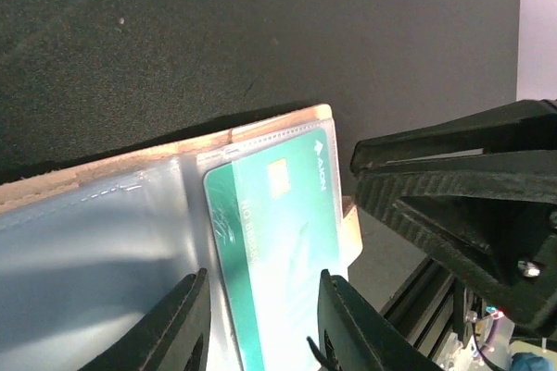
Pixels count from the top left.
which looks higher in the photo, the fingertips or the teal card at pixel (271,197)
the teal card at pixel (271,197)

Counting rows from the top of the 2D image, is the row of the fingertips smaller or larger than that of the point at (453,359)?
smaller

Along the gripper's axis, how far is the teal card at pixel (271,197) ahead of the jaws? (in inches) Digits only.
1.0

